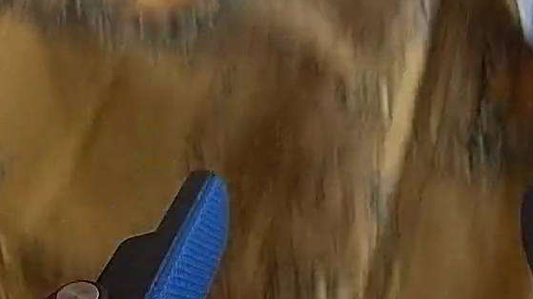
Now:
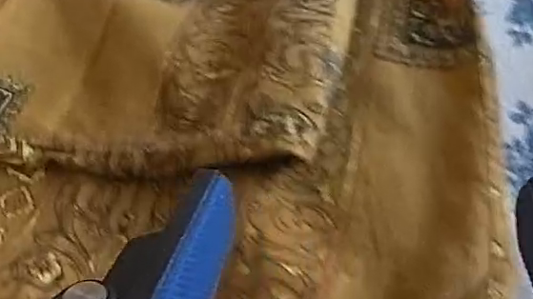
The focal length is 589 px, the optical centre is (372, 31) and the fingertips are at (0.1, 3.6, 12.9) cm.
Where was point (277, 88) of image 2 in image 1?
[310, 230]
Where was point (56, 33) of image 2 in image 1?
[46, 93]
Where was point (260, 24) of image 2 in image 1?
[294, 119]
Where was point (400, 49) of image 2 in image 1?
[461, 159]
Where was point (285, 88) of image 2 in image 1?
[320, 231]
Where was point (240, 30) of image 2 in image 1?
[268, 123]
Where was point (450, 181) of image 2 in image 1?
out of view
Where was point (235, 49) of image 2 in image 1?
[260, 148]
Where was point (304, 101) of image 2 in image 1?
[342, 252]
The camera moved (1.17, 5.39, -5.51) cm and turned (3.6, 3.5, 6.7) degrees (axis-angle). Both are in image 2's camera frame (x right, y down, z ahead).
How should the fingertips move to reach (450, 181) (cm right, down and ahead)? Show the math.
In image 1: out of view, so can't triangulate
Depth ≈ 20.0 cm
Right of the camera ≈ 2.7 cm
Down from the camera ≈ 5.3 cm
Offset = (right, down, depth) - fingertips = (2.7, 5.3, 20.0) - (0.1, 3.6, 12.9) = (2.6, 1.7, 7.1) cm
Between the fingers? no
